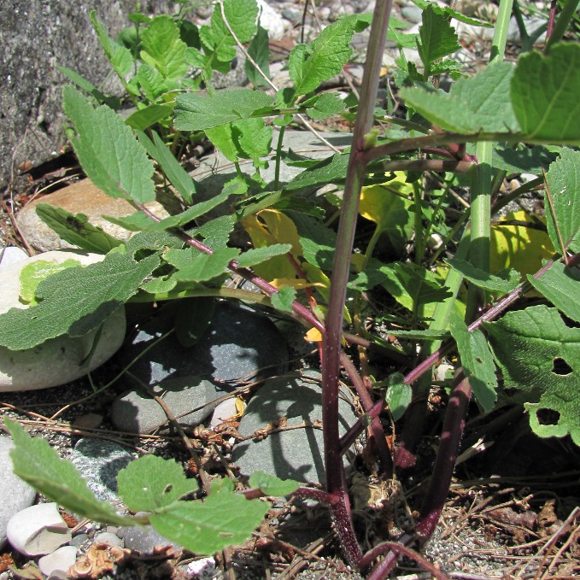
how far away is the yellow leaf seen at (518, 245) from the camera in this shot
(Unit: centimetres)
In camera coordinates, the yellow leaf seen at (518, 245) has a depth of 70.9 cm.
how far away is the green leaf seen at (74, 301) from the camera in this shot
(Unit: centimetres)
In camera coordinates, the green leaf seen at (74, 301) has a depth of 61.0 cm.
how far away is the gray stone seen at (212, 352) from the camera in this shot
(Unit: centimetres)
In camera coordinates, the gray stone seen at (212, 352) has a depth of 71.4 cm.
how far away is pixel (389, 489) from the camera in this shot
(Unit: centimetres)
In camera coordinates, pixel (389, 489) has a depth of 63.6 cm.
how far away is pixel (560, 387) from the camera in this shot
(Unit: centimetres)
In camera coordinates, pixel (560, 387) has a depth of 59.7 cm.
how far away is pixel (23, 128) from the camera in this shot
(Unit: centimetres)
In camera coordinates, pixel (23, 128) has a depth of 81.8 cm.
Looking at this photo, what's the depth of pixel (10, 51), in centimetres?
The distance between the lens and pixel (10, 51) is 79.0 cm.
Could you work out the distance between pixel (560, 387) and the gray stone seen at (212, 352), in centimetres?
The distance of pixel (560, 387) from the gray stone seen at (212, 352) is about 22.9 cm.
